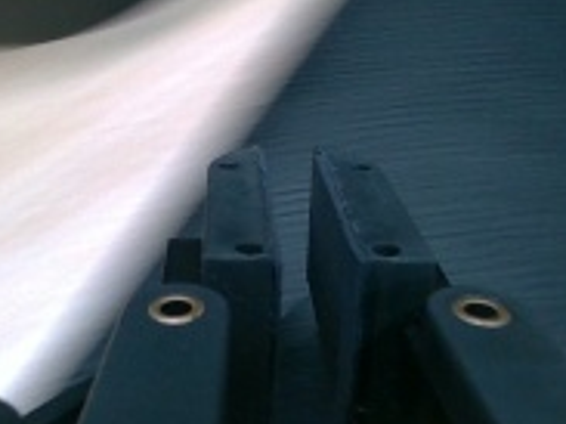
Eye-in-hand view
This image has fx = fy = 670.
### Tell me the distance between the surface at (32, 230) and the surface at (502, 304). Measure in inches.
4.4 in

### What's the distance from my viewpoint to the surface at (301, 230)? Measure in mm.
142 mm

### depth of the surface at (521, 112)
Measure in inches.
6.6 in

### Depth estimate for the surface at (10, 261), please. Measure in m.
0.146 m

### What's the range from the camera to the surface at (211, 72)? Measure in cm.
17.7 cm

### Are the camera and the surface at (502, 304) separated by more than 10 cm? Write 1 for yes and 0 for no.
0

